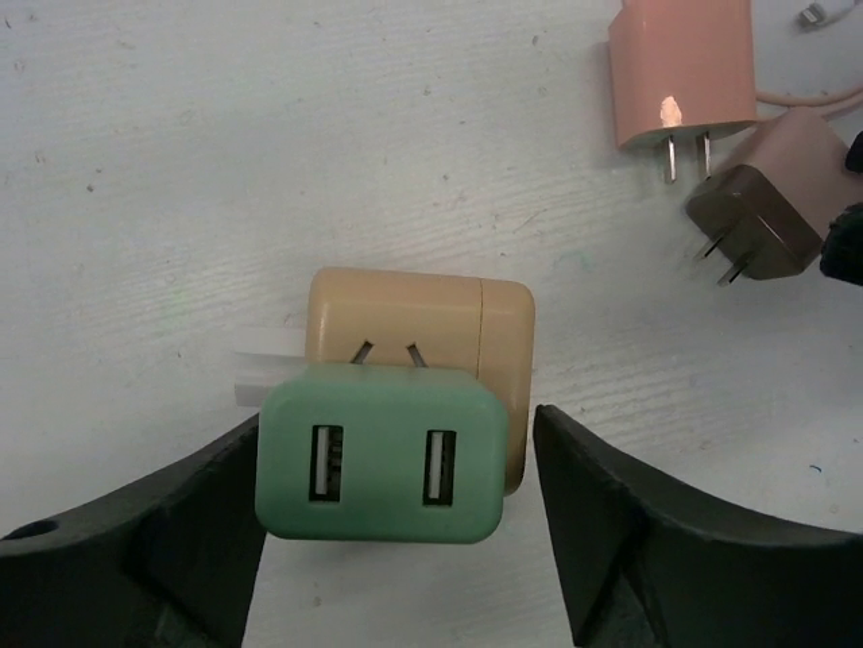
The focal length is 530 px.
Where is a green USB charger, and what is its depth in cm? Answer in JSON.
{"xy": [375, 452], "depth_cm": 8.3}
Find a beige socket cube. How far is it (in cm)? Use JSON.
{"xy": [456, 323], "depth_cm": 13.0}
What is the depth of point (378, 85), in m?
0.183
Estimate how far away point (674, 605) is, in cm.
6.7
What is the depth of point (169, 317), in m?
0.176
